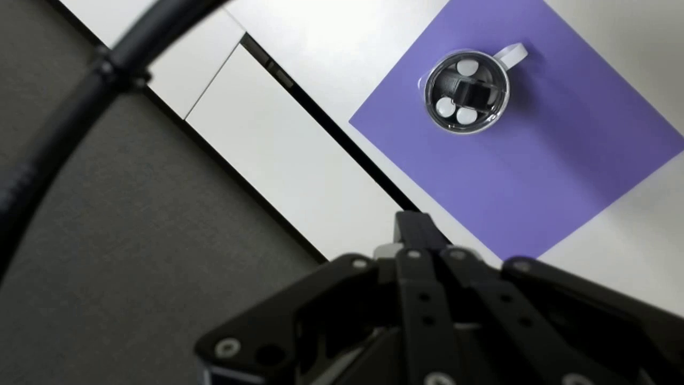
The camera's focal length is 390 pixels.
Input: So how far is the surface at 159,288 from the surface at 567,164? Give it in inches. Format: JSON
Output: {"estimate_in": 20.5}
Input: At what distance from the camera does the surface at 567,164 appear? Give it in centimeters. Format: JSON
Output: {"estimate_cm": 50.2}
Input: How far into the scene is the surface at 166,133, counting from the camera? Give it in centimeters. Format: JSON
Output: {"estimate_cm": 60.5}
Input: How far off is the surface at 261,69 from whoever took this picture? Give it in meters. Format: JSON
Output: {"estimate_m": 0.556}
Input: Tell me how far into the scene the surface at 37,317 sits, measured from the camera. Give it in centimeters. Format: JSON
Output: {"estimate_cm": 36.2}
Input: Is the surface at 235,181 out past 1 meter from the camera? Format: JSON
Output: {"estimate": false}
